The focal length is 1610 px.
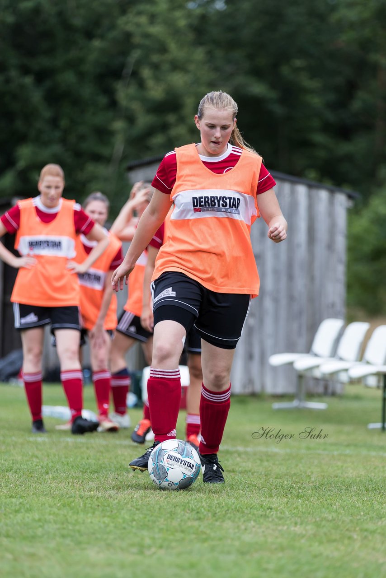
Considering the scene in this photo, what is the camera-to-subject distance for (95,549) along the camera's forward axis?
17.5 feet

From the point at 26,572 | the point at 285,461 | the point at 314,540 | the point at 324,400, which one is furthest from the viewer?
the point at 324,400

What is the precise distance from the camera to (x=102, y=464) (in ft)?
31.1

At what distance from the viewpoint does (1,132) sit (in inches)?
2281

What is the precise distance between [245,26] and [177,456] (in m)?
58.2

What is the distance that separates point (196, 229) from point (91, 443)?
405 cm

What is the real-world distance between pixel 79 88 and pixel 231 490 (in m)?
52.1

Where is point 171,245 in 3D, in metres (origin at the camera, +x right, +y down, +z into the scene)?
(-0.11, -0.22, 8.19)

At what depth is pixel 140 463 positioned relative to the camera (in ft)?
26.6

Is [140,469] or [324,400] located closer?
[140,469]

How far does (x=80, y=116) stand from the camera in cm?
5941

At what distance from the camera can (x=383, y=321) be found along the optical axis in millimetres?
50469

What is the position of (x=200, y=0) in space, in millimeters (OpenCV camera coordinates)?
(297, -12271, 68187)

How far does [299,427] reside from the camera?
16172mm

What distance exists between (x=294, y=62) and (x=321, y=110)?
3403 millimetres

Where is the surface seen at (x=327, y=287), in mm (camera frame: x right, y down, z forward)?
(2172, -26, 26031)

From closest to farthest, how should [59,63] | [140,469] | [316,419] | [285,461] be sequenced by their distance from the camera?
[140,469]
[285,461]
[316,419]
[59,63]

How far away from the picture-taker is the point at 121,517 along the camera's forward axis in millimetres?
6254

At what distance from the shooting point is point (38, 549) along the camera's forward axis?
534 cm

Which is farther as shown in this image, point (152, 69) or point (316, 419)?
point (152, 69)

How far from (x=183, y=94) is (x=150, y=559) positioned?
53669 mm

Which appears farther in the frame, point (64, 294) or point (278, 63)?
point (278, 63)

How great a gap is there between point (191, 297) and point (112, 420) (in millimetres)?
7089
